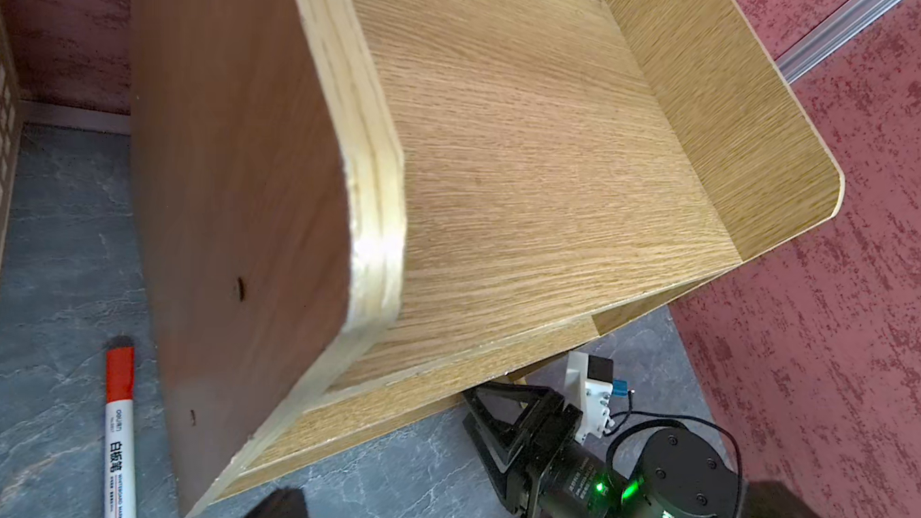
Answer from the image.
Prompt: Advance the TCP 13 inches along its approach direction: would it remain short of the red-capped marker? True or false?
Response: false

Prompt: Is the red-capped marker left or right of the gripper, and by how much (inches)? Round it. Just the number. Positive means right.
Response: -11

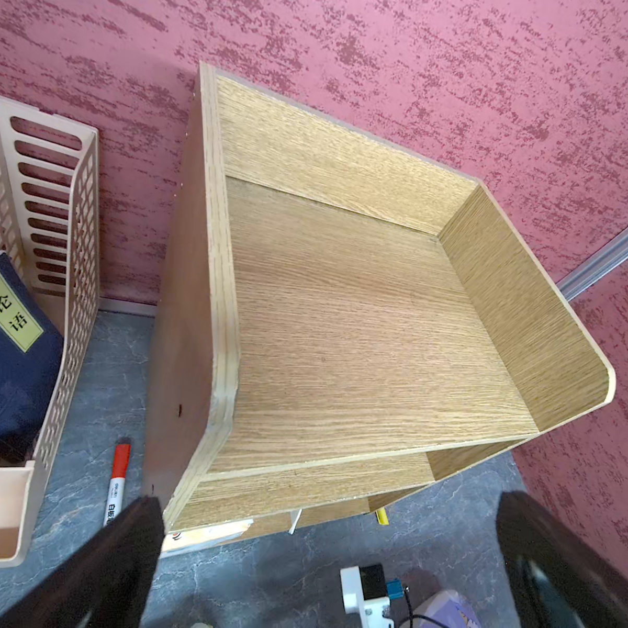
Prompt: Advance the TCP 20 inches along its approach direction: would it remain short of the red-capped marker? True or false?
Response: false

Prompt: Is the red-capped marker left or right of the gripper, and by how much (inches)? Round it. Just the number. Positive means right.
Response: -10

